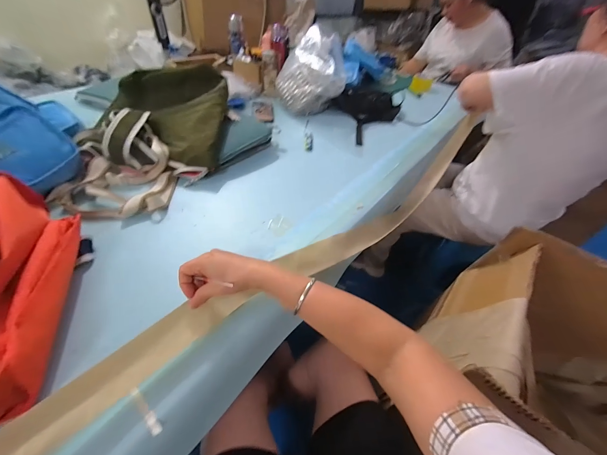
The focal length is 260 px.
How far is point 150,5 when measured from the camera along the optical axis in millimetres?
1395

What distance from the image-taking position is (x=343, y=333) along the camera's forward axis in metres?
0.33

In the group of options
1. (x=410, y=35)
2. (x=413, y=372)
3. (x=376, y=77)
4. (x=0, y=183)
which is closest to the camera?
(x=413, y=372)

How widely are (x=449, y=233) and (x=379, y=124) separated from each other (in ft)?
1.61

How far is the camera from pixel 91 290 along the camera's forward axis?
0.43 m

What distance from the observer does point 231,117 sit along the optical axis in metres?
0.74

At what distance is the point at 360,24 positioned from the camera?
77.83 inches

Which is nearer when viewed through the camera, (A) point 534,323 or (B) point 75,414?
(B) point 75,414

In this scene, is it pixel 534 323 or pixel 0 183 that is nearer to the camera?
pixel 0 183

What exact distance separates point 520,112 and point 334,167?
533 millimetres

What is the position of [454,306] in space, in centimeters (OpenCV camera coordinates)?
(35.2, 18.5, 59.6)

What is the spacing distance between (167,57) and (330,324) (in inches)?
80.46

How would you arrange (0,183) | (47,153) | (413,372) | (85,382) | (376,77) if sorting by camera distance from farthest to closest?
1. (376,77)
2. (47,153)
3. (0,183)
4. (85,382)
5. (413,372)

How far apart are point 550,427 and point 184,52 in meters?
2.40

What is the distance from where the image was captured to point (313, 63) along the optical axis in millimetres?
826

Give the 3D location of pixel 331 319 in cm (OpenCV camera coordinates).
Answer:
(3.6, 11.9, 33.2)

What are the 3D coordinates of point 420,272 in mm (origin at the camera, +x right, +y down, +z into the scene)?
(571, 218, 1240)

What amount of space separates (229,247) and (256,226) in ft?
0.27

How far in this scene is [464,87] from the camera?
69.8 cm

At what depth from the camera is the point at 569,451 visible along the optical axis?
299 millimetres

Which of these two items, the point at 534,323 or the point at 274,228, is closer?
the point at 274,228

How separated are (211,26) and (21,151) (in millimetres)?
1733

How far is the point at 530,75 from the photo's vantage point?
25.33 inches
